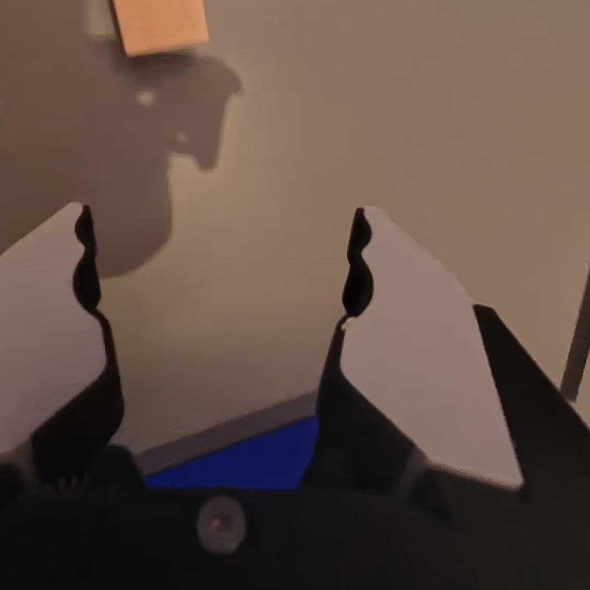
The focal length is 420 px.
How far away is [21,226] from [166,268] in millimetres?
92

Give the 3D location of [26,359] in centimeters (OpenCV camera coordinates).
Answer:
(-4.7, 1.1, 6.9)

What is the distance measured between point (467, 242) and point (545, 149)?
85 millimetres

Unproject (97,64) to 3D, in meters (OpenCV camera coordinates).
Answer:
(-0.104, -0.121, 0.191)

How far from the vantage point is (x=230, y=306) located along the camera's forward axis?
305 mm

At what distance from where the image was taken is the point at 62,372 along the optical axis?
0.223 feet

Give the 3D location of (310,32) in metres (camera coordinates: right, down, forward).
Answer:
(0.009, -0.150, 0.224)

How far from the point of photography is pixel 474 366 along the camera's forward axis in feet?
0.273

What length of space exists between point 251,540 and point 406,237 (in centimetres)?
8.3

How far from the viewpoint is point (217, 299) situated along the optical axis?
29.8 cm

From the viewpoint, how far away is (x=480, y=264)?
1.216 feet

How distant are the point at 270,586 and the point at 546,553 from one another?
0.114 ft

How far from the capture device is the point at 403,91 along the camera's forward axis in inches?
10.41

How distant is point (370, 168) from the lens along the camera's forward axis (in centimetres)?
28.6

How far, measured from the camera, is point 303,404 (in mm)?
387

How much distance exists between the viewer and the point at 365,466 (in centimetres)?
7.7
